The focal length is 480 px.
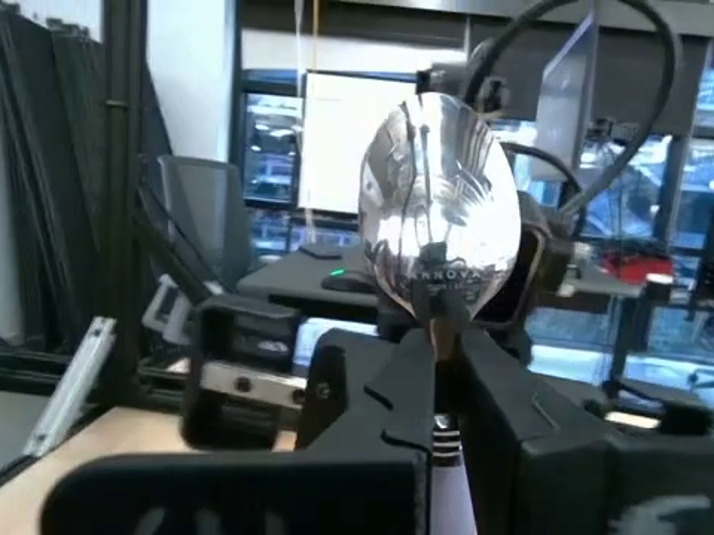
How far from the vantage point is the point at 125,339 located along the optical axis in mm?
575

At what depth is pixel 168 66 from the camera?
3.164 m

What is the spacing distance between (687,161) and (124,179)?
11.988 feet

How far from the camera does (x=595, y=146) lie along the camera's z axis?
1.113 metres

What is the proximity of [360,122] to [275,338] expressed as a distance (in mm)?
2947

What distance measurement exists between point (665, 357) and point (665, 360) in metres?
0.020

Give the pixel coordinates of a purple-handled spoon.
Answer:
(444, 207)

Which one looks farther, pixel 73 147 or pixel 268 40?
pixel 268 40

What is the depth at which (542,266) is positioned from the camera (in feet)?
0.562

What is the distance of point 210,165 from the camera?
231.0 cm

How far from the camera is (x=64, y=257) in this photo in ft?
7.967

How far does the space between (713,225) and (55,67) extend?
303.9 centimetres

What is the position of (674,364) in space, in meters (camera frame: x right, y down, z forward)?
(2.084, 0.640, 2.962)

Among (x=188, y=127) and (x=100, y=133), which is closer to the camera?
(x=100, y=133)

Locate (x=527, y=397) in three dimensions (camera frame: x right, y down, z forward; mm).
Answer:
(25, 19, 69)

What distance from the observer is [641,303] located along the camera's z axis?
210.7 centimetres

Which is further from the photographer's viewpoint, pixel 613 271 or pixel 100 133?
pixel 613 271

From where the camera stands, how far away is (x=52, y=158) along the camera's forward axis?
238.6 centimetres
